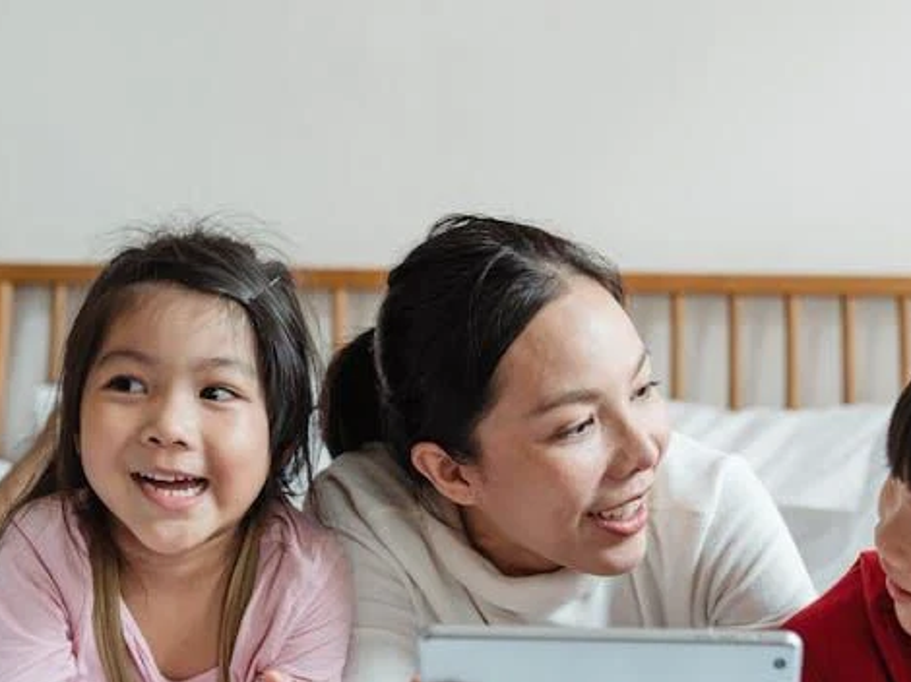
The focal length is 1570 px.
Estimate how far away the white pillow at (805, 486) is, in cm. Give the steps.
Endpoints: (674, 415), (889, 415)
Real span ≈ 29.3 cm
Span in pixels = 889 − 674 = 215 px
Depth = focal length × real span ÷ span in pixels = 1570 × 29.3 ÷ 215 = 214.0 cm
